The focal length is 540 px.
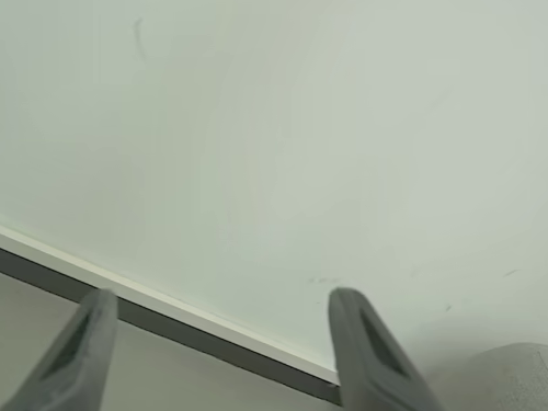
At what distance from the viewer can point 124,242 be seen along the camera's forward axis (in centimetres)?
65.8

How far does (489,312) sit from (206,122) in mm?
498

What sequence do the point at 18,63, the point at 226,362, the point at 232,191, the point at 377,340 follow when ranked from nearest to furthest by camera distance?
the point at 377,340
the point at 18,63
the point at 232,191
the point at 226,362

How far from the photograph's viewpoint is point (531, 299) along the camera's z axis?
78.9 centimetres

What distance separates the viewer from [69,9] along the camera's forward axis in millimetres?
525

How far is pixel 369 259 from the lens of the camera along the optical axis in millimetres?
718

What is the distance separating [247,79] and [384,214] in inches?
9.49

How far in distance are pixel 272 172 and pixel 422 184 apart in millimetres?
183

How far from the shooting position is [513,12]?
589 mm

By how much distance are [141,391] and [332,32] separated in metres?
0.470

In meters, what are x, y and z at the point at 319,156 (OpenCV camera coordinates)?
(0.051, -0.054, 0.637)

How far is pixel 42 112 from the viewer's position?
1.859 feet

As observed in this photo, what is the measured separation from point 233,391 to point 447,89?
0.477m

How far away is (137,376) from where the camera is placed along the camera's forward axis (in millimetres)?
658

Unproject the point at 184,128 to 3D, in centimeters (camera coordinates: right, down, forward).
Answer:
(-9.8, -8.2, 59.8)

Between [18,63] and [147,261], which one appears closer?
[18,63]

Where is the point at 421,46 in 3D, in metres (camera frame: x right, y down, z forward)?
(0.149, -0.159, 0.593)

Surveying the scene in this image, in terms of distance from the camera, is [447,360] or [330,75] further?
[447,360]

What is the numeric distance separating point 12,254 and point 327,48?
1.448 feet

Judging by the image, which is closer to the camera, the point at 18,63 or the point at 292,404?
the point at 18,63

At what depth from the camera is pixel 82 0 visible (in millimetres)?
523

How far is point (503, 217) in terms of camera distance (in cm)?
71.1

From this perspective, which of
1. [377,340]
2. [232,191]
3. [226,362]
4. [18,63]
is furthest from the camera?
[226,362]
